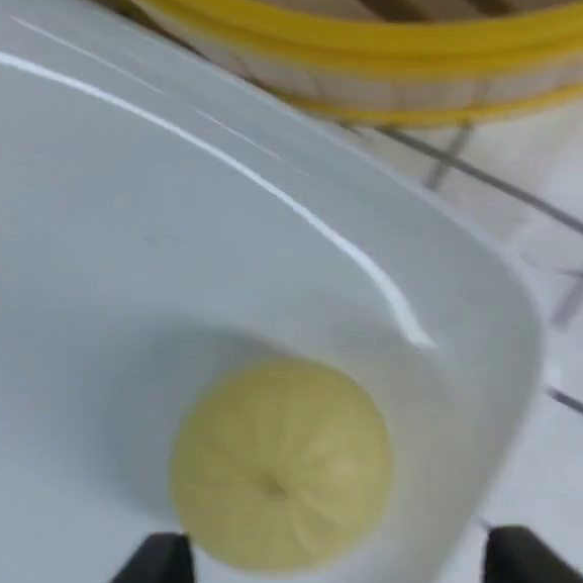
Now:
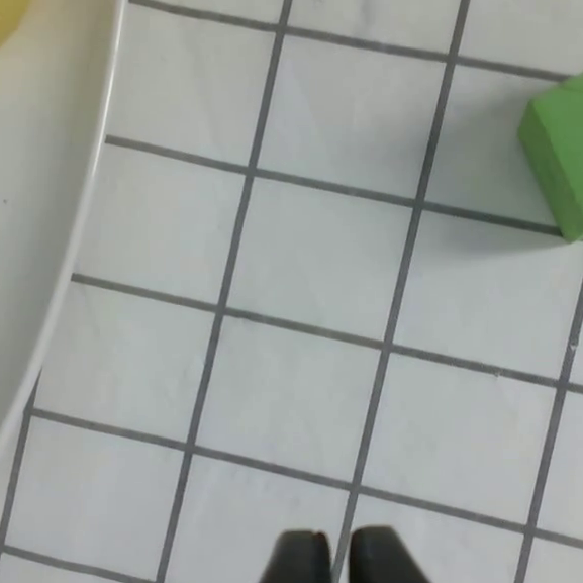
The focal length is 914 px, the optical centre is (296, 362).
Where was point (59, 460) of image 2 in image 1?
out of view
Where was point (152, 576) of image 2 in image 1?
out of view
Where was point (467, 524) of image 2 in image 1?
out of view
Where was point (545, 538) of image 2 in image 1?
out of view
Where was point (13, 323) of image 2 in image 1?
out of view
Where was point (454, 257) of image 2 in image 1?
out of view
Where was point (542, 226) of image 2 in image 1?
out of view
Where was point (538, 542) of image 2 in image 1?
out of view
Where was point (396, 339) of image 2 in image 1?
out of view
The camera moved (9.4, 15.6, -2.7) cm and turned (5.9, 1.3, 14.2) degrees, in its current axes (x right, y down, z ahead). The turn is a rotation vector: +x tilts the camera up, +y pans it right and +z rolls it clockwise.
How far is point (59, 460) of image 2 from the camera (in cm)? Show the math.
Match in image 1: out of view, so can't triangulate
Depth by eye ~ 26.5 cm
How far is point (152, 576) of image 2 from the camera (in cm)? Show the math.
Match in image 1: out of view, so can't triangulate
Depth by eye ~ 26.1 cm
